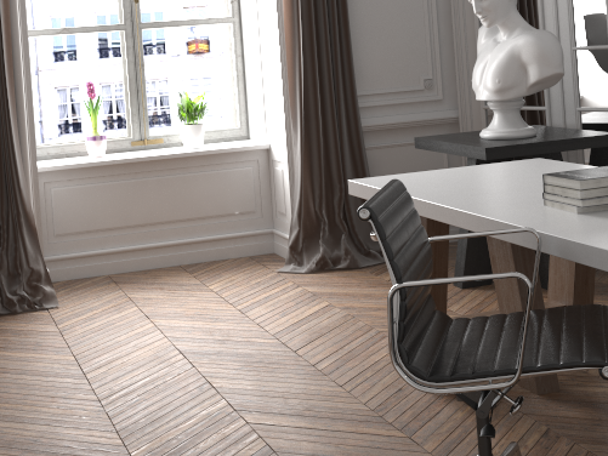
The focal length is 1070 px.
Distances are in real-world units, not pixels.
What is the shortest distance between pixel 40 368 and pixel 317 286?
172cm

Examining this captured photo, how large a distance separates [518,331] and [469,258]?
2.72 metres

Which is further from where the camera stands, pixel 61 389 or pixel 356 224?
pixel 356 224

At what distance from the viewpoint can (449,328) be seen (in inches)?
124

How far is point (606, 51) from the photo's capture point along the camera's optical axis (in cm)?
577

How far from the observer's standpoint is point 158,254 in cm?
659

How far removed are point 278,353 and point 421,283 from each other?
217 centimetres

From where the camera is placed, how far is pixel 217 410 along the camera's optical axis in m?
4.10

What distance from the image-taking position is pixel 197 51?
967 centimetres

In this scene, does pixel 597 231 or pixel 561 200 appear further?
pixel 561 200

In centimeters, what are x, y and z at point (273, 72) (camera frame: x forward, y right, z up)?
(646, -18, 94)

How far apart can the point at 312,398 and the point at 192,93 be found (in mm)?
5932

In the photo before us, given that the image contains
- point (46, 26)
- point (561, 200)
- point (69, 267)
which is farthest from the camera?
point (46, 26)

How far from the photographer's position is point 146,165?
6.50 m

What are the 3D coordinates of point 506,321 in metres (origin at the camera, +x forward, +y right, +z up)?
(3.10, 0.55, -0.25)

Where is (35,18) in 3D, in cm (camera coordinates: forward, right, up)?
(918, -236, 182)

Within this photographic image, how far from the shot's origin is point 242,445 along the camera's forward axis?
12.3ft

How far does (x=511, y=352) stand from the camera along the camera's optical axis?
2.81 metres

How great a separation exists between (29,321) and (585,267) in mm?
2757

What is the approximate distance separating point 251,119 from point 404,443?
3.59 meters

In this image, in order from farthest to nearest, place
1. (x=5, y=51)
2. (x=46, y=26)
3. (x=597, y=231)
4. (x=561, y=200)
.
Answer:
(x=46, y=26) → (x=5, y=51) → (x=561, y=200) → (x=597, y=231)

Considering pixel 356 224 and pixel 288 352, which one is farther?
pixel 356 224

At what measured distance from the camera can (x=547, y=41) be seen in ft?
17.5
